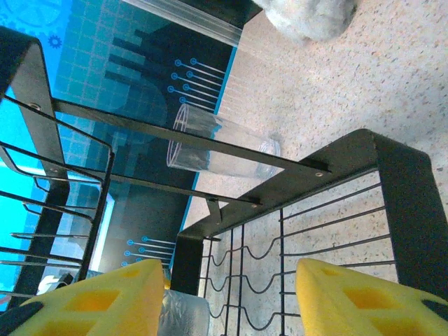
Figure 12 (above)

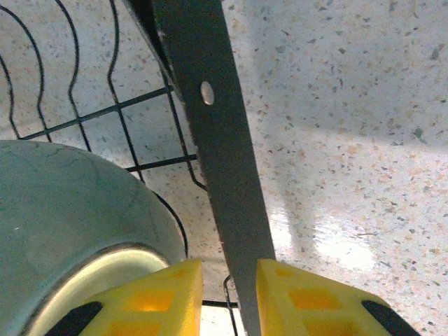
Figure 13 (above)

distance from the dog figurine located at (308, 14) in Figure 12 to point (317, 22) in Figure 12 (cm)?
1.4 cm
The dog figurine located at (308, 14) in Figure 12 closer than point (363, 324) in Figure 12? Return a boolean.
false
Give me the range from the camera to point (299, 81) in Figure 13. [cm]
13.1 cm
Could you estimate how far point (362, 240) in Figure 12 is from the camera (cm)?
21.8 cm
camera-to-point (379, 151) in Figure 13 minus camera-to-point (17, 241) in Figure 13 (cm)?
5.5 cm
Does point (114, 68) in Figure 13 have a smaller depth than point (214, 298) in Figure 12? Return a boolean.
true
